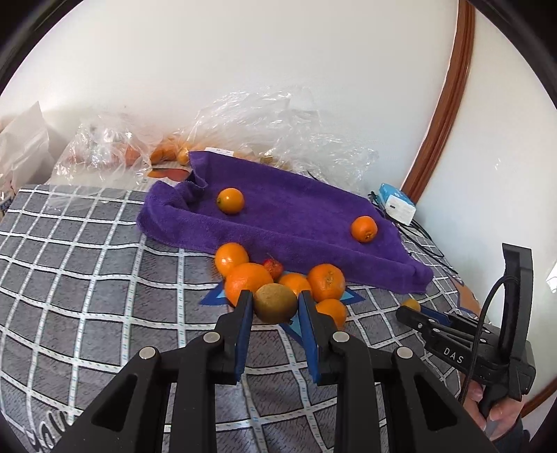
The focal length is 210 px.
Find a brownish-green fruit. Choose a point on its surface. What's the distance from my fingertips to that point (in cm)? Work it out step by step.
Where the fingertips would meet: at (275, 297), depth ≈ 13.1 cm
Brownish-green fruit: at (275, 302), depth ≈ 11.2 cm
Forward = object depth − fingertip depth = 11.2 − 13.1 = -1.9 cm
Right of the fingertips ≈ 0.0 cm
Down from the fingertips ≈ -0.2 cm
Straight-line distance = √(forward² + right² + down²) = √((-1.9)² + 0.0² + (-0.2)²) = 1.9 cm
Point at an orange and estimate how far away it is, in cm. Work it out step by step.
Position in the image: (248, 276)
Edge pixels: (224, 293), (264, 268)
Span in the image = √((264 − 224)² + (293 − 268)²) = 47 px
Physical span ≈ 3.7 cm
Distance from the camera = focal length × physical span / span in the image = 210 × 3.7 / 47 = 16.5 cm
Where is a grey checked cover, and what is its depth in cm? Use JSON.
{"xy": [113, 276], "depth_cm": 14.2}
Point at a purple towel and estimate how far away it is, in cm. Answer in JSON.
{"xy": [296, 219], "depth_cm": 31.1}
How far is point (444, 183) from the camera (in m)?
0.52
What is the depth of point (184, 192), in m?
0.22
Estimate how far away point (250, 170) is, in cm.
35.4
